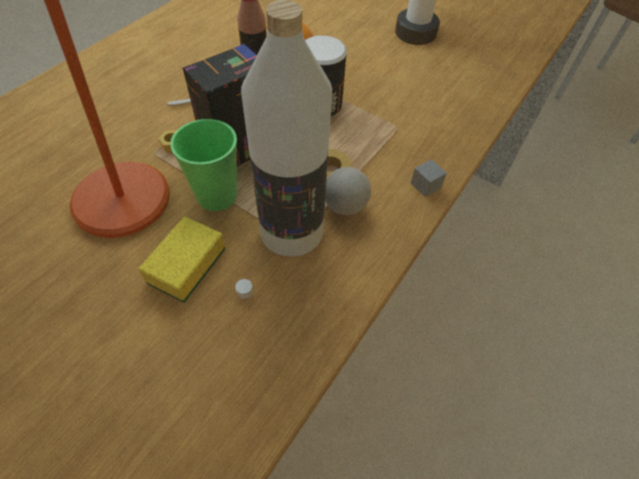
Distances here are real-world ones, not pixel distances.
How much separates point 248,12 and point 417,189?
1.283ft

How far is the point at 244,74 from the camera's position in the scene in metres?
0.588

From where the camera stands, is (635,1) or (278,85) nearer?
(278,85)

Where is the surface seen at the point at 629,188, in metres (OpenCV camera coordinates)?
(1.242, -0.204, 1.810)

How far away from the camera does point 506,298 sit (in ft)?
4.944

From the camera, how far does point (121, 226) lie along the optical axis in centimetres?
60.6

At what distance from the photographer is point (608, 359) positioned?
139.6cm

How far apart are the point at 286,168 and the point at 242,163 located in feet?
0.820

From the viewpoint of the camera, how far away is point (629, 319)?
1.476 m

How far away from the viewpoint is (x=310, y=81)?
40.8 cm

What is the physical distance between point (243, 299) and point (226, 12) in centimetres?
68.4

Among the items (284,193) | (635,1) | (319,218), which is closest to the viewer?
(284,193)

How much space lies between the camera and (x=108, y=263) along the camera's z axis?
594 mm

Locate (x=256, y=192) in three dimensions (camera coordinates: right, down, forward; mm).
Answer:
(-74, -55, 532)

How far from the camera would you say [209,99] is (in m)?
0.576

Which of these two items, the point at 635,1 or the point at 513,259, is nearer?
the point at 513,259

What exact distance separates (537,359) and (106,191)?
4.275ft

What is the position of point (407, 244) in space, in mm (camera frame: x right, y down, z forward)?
(122, 7, 625)

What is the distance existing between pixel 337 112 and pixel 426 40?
0.944 feet

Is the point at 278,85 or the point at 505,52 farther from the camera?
the point at 505,52

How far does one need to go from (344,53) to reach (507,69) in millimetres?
370

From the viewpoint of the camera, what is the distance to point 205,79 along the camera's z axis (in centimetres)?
58.0

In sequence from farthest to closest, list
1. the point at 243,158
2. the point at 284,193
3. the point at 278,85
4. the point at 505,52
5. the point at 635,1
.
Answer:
the point at 635,1 > the point at 505,52 > the point at 243,158 > the point at 284,193 > the point at 278,85
